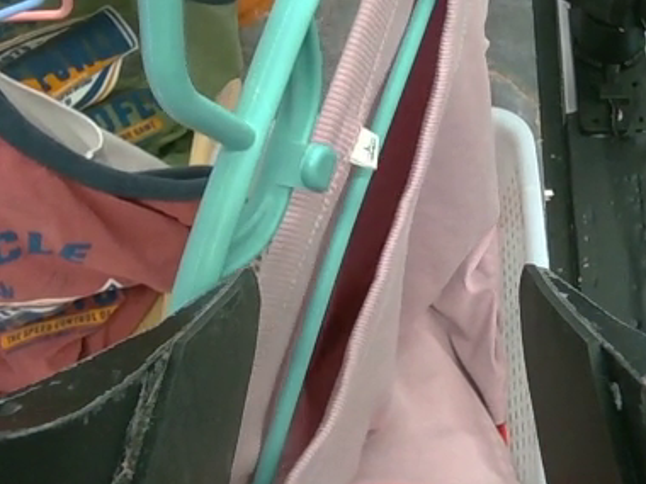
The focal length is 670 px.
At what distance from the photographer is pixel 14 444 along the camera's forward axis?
0.063 metres

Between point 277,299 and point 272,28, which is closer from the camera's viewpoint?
point 272,28

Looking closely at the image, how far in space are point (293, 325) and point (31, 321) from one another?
0.440m

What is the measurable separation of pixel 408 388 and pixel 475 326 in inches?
2.87

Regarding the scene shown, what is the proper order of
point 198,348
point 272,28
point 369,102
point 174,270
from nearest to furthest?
1. point 198,348
2. point 272,28
3. point 369,102
4. point 174,270

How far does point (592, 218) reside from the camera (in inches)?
22.32

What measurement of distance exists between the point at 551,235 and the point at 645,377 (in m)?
0.521

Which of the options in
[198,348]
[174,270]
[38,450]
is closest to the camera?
[38,450]

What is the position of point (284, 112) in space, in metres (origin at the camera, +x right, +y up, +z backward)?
(-0.009, 0.031, -0.159)

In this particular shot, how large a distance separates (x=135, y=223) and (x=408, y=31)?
289 millimetres

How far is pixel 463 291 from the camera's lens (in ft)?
1.638

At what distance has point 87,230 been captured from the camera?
16.95 inches

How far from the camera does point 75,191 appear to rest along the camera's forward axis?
16.04 inches

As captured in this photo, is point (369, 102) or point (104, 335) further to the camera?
point (104, 335)

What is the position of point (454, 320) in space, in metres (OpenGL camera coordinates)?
(0.101, -0.060, -0.506)

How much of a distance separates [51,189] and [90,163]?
0.086 feet

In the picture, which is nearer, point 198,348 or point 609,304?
point 198,348

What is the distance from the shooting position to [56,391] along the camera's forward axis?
0.290 feet

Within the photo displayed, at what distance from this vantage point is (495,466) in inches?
17.56

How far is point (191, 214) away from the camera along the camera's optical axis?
1.627 feet

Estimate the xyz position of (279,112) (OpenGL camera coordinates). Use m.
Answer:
(-0.010, 0.030, -0.156)

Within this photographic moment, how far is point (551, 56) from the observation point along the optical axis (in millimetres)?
649

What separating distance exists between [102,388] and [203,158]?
557 millimetres
